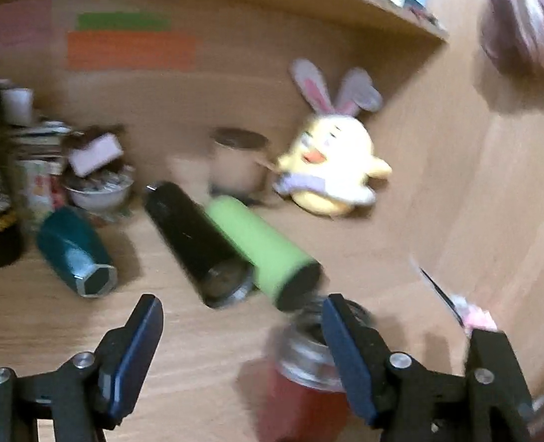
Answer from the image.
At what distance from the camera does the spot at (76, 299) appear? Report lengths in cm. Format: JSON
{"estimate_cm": 26.8}
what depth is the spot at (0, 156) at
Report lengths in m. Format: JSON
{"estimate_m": 0.225}
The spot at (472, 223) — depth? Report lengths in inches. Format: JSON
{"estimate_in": 14.8}
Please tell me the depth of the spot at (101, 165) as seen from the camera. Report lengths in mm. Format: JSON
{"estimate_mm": 394}
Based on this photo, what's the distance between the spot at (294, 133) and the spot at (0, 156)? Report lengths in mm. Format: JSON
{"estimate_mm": 507}
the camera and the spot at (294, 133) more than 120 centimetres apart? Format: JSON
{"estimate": false}
